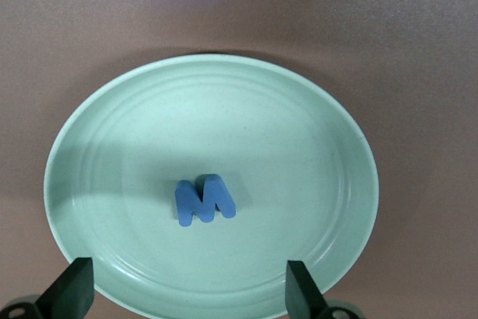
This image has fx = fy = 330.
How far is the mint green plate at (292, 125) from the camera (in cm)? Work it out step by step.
True size ≈ 19.4 cm
Opposite edges: (44, 191), (378, 191)
Apparent size = 378 - 44 = 334 px
Depth = focal length * true size / apparent size = 330 * 19.4 / 334 = 19.2 cm
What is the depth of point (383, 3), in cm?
17.0
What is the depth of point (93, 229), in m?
0.222
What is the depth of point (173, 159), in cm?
20.6
